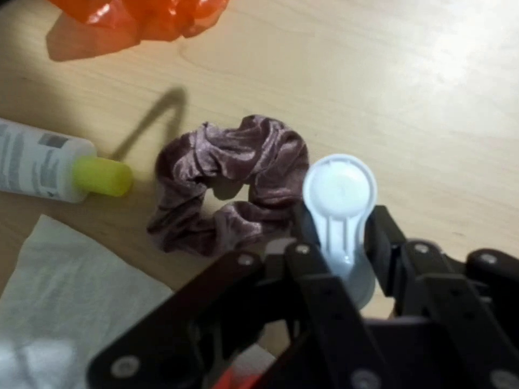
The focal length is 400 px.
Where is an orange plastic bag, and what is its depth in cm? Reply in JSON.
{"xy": [107, 26], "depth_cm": 23.7}
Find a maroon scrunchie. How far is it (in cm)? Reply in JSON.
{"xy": [254, 154], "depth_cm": 22.1}
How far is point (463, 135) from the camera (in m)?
0.24
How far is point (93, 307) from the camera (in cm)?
26.4
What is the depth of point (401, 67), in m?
0.24
